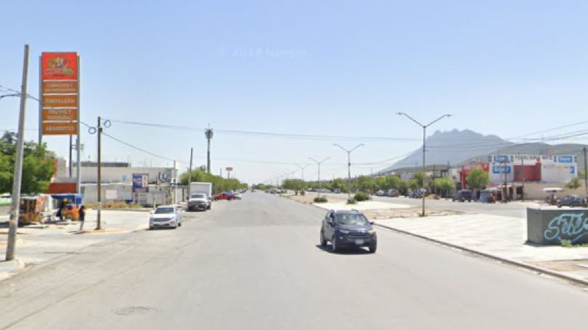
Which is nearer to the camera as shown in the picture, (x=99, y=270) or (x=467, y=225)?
(x=99, y=270)

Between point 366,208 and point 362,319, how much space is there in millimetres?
54768

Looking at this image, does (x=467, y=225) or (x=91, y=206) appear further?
(x=91, y=206)

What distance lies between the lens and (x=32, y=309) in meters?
10.4

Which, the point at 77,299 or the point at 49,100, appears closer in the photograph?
the point at 77,299

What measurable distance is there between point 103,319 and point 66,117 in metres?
38.9

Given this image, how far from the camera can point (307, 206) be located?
72347 millimetres

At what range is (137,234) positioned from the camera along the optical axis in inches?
1211

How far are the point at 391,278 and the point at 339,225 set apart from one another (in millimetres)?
6575

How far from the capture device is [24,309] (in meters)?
10.5

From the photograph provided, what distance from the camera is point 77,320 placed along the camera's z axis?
367 inches

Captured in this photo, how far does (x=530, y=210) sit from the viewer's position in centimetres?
2344

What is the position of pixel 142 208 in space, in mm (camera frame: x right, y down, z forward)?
(-16366, 4655, 58163)

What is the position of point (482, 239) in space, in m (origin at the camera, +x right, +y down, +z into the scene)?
(8.79, 3.49, 24.82)

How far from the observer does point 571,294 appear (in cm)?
1186

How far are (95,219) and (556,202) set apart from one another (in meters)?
54.5

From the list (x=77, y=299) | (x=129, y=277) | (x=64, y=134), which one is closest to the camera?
(x=77, y=299)

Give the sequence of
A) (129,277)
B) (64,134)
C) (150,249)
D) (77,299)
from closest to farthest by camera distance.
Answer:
(77,299)
(129,277)
(150,249)
(64,134)

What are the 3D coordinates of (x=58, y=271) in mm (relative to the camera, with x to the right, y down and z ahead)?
(-6956, 3159, 16003)

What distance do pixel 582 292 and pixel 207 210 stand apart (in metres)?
50.5

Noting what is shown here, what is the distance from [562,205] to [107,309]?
61.5 meters

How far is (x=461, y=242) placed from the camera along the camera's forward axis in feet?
77.2

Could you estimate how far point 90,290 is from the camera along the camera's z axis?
41.2 ft
